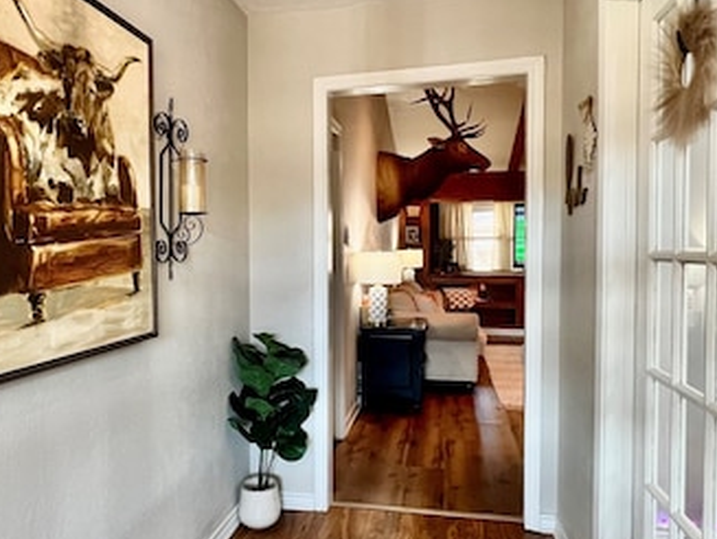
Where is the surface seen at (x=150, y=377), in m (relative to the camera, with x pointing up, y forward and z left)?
(-0.37, 1.80, 0.72)

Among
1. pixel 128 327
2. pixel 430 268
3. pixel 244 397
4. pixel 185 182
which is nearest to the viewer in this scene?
pixel 128 327

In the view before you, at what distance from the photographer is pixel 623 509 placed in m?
1.78

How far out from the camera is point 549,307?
8.33 feet

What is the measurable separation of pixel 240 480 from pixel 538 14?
2.58 meters

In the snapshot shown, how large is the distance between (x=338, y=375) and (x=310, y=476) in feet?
3.19

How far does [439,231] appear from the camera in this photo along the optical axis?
9703 millimetres

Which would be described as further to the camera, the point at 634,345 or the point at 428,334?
the point at 428,334

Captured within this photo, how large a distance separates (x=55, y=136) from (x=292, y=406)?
161 centimetres

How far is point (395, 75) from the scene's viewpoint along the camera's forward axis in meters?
2.59

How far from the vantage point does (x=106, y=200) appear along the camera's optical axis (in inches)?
58.5

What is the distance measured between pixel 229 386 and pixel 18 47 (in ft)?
5.55

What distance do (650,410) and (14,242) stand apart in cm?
176

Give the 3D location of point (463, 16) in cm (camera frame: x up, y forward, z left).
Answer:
(117, 256, -47)

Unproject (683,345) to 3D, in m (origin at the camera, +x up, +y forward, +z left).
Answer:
(-0.20, 1.48, -0.83)

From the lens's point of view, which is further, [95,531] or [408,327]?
[408,327]

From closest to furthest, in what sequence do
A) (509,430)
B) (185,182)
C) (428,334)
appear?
(185,182)
(509,430)
(428,334)

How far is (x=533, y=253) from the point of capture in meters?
2.57

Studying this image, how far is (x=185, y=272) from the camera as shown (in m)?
2.07

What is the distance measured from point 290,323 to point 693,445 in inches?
70.0

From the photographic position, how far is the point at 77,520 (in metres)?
1.42

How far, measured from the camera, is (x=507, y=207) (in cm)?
977
